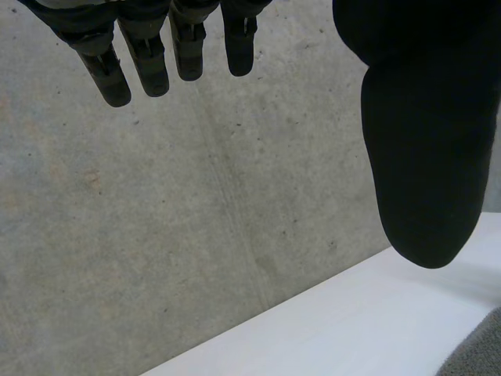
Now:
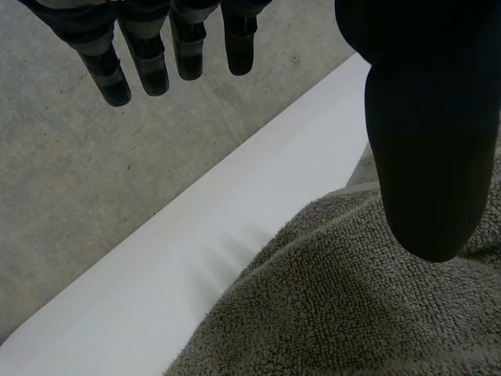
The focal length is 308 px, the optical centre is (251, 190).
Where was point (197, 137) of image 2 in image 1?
[230, 296]
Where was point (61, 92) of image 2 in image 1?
[137, 240]
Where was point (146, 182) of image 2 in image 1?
[175, 326]
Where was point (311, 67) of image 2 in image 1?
[346, 254]
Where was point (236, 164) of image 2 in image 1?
[256, 337]
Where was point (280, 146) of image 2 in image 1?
[298, 339]
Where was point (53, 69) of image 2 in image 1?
[138, 223]
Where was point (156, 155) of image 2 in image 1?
[192, 304]
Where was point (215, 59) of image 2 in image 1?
[264, 234]
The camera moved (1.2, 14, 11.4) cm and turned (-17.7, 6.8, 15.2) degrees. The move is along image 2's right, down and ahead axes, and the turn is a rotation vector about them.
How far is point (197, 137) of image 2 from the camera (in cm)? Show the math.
Same point in image 1: (230, 296)
Lens distortion: small
With the camera's turn undone = (230, 296) rotated by (17.7, -6.8, -15.2) degrees = (210, 205)
Shift in y = 205 - 137 = 68 px
Pixels from centre = 205 - 190 = 15 px
Depth = (focal length · move down - pixels from centre · move ahead) / shift = (308 · 14 - 15 · 11.4) / 68 = (4312 - 171) / 68 = 4141 / 68 = 60.9 cm
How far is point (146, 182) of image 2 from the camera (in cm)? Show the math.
Same point in image 1: (175, 326)
Lens distortion: small
With the camera's turn undone = (175, 326) rotated by (17.7, -6.8, -15.2) degrees = (168, 245)
Shift in y = 245 - 182 = 63 px
Pixels from centre = 245 - 190 = 55 px
Depth = (focal length · move down - pixels from centre · move ahead) / shift = (308 · 14 - 55 · 11.4) / 63 = (4312 - 627) / 63 = 3685 / 63 = 58.5 cm
